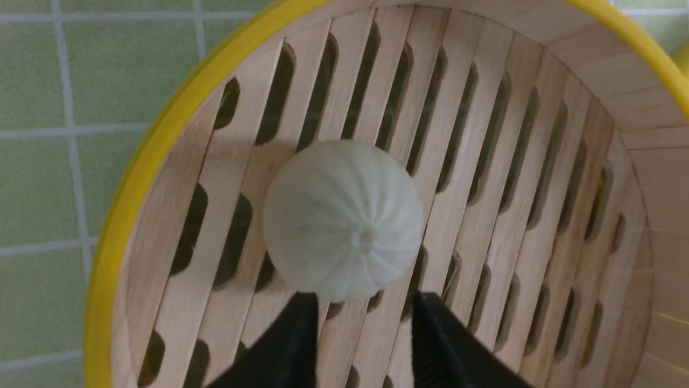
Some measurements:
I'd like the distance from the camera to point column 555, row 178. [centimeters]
19.9 cm

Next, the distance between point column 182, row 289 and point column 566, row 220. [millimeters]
154 mm

